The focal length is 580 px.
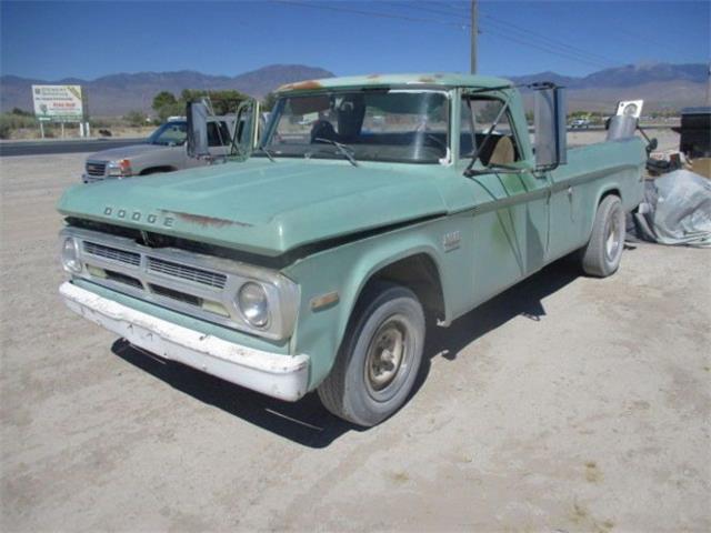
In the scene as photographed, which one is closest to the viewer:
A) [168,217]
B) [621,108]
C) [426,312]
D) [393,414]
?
[168,217]

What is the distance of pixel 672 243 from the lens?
779 cm

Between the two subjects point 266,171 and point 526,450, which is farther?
point 266,171

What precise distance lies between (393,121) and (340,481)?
232cm

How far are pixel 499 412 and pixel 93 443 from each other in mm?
2335

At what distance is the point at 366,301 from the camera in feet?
10.2

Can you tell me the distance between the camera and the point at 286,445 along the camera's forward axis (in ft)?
10.4

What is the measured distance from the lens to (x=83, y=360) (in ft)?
13.7

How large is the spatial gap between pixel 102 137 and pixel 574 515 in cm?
5497

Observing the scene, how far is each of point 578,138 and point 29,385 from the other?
35816 mm

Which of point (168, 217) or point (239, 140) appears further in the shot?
point (239, 140)

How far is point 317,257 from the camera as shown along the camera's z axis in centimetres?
263

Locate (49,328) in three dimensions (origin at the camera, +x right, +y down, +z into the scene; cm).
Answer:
(-250, 50, 473)

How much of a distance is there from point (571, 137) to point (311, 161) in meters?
36.6

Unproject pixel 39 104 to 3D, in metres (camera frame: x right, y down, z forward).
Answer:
(-31.99, -16.36, 58.59)

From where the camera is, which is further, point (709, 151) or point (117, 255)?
point (709, 151)

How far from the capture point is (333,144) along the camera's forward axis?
13.2 ft

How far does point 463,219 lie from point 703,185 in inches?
232

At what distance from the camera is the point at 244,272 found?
8.48 ft

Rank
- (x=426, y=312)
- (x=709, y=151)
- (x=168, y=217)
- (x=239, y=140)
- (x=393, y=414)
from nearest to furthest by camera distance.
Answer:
(x=168, y=217) → (x=393, y=414) → (x=426, y=312) → (x=239, y=140) → (x=709, y=151)

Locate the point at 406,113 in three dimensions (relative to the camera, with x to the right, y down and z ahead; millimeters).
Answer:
(334, -1010, 3828)

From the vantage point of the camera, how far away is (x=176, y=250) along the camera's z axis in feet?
9.53

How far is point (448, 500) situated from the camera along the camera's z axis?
8.97 ft
